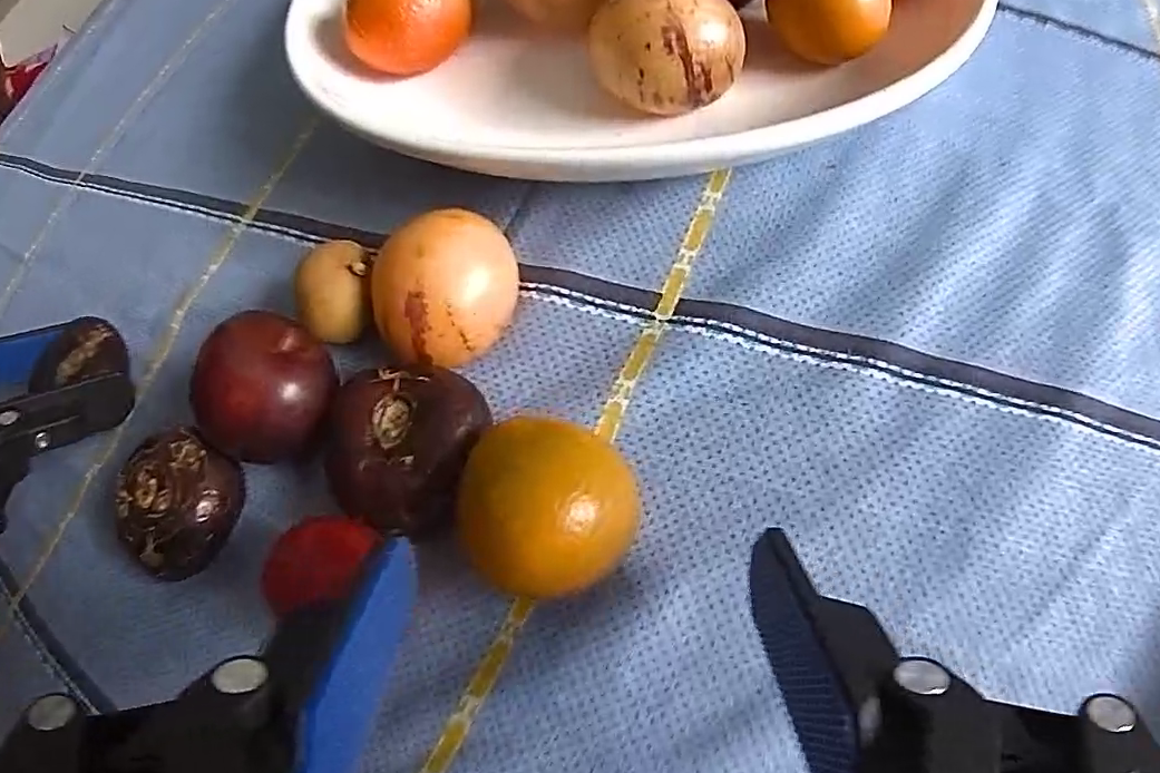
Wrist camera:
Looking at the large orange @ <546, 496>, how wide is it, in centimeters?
3.6 cm wide.
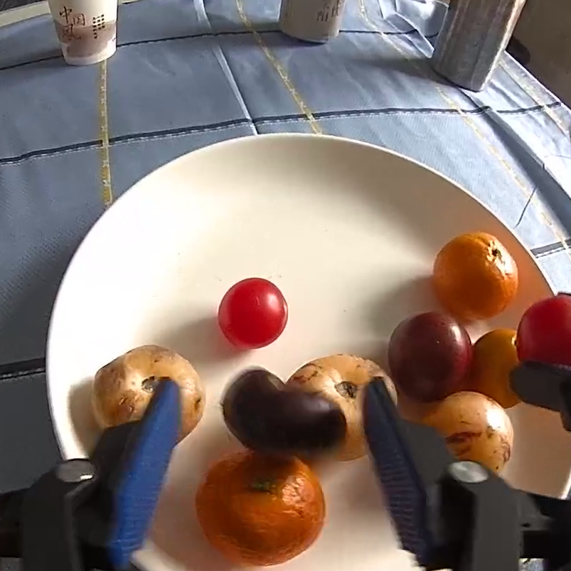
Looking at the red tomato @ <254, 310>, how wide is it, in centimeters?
3.0 cm wide.
